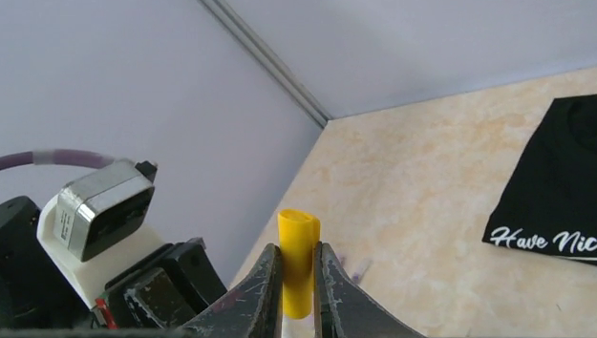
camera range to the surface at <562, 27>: 538 millimetres
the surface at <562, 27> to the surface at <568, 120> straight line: 148 millimetres
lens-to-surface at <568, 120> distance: 474 millimetres
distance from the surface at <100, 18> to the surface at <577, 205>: 778 millimetres
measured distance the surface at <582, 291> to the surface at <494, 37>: 385 millimetres
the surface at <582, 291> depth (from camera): 369 millimetres
